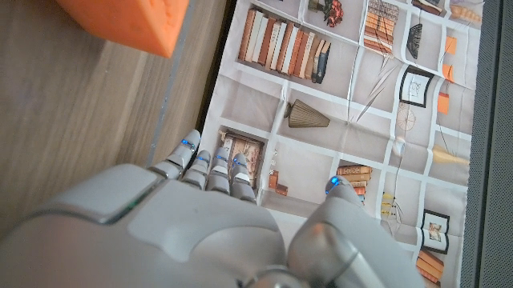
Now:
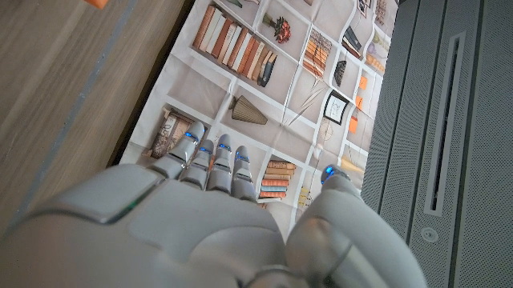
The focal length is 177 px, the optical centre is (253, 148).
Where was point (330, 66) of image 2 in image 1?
[400, 37]
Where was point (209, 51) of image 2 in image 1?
[255, 60]
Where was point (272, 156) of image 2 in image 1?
[341, 161]
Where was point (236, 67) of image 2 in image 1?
[285, 69]
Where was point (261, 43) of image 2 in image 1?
[311, 34]
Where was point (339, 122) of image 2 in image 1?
[422, 103]
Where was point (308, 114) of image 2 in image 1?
[379, 102]
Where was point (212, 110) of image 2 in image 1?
[266, 123]
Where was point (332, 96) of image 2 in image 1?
[408, 73]
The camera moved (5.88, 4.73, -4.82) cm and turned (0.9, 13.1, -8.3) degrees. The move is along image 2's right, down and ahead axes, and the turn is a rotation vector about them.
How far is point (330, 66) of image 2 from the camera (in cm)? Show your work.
Same point in image 1: (400, 37)
Lens distortion: small, but non-square pixels can throw off triangulation
Depth ~ 71.4 cm
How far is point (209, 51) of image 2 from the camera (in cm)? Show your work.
Same point in image 1: (255, 60)
Lens distortion: small, but non-square pixels can throw off triangulation
Depth ~ 53.4 cm
